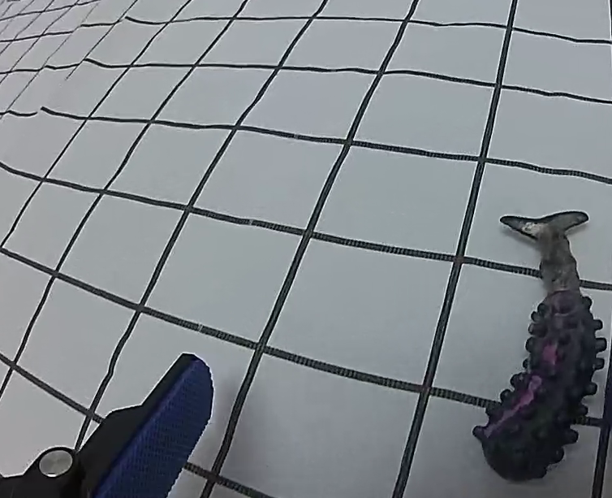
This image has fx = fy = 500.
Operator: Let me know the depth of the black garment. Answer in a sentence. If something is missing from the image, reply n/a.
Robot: n/a
